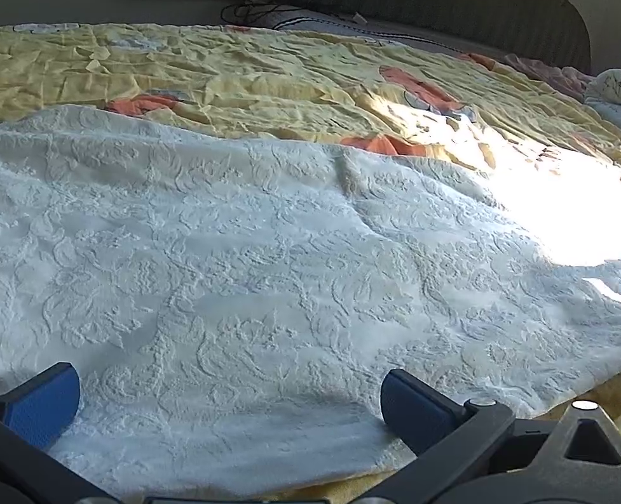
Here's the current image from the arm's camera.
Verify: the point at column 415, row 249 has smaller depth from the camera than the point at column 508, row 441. no
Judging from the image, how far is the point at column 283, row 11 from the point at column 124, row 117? 1.023 m
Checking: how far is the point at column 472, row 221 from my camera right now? 0.279 m
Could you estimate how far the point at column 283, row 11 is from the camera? 1.130 m
